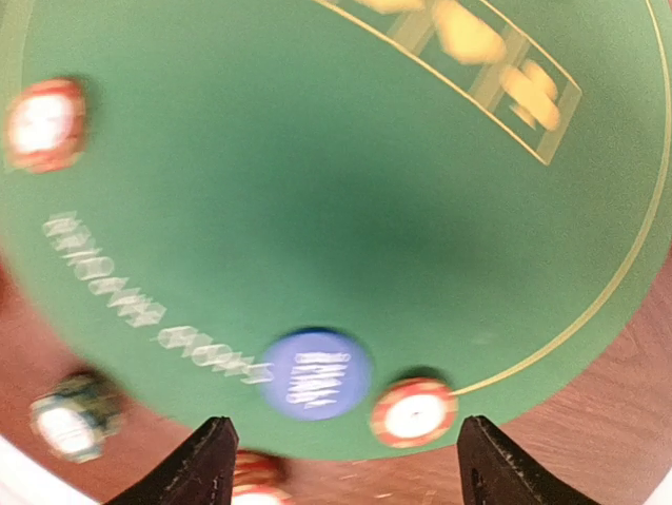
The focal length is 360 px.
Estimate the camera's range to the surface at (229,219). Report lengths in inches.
6.0 inches
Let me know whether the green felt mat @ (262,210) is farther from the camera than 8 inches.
no
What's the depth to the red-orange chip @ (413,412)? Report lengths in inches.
6.4 inches
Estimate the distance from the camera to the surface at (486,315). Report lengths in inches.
6.7 inches
